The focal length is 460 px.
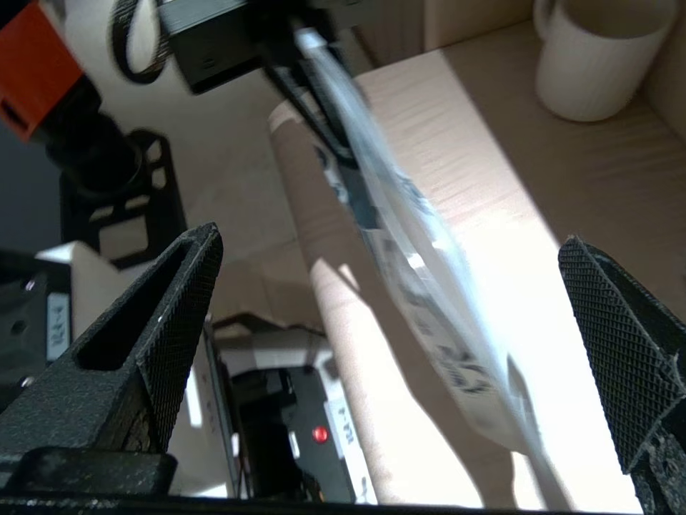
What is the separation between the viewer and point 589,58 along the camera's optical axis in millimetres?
375

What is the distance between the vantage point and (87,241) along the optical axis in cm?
59.1

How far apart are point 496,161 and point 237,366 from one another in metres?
0.680

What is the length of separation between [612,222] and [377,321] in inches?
8.56

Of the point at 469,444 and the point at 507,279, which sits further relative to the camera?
the point at 507,279

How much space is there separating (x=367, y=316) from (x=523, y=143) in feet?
0.740

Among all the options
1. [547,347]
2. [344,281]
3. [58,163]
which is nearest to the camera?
[547,347]

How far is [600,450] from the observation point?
31.2cm

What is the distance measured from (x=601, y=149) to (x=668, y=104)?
71 mm

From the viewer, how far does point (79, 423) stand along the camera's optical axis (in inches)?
2.51

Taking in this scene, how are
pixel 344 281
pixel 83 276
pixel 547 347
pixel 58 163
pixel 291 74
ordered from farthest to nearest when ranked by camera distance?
pixel 58 163 → pixel 344 281 → pixel 547 347 → pixel 83 276 → pixel 291 74

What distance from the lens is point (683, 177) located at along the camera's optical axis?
1.296ft

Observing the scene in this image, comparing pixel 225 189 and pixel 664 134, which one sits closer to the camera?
pixel 664 134

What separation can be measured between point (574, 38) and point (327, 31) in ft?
0.852

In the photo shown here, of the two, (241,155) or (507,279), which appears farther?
(241,155)

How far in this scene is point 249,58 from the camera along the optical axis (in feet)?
0.752

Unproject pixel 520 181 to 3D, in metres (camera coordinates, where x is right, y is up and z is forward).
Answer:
(0.162, 0.070, 0.419)

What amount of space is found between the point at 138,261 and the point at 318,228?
0.831 feet

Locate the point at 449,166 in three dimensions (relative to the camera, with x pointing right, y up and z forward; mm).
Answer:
(101, 87, 439)

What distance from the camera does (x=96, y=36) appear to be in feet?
6.617

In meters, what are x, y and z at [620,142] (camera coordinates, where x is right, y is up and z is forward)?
(0.258, 0.107, 0.420)

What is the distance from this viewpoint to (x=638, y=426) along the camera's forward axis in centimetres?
8.2

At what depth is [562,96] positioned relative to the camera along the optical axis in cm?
42.1
